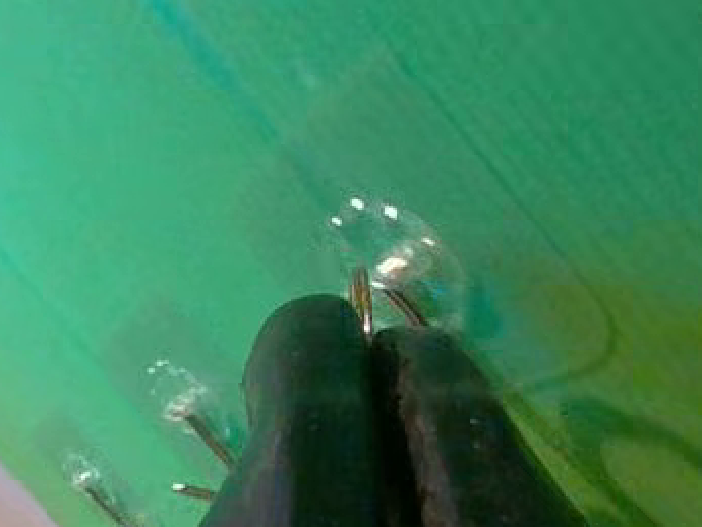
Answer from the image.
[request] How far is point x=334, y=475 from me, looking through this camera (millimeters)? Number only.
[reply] 64
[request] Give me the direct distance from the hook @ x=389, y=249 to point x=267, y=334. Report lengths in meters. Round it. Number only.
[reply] 0.04
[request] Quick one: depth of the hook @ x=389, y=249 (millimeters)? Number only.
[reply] 127
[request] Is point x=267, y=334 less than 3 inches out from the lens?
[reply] no
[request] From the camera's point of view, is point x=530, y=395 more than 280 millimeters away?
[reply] no
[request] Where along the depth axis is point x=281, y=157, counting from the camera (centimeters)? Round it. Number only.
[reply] 13
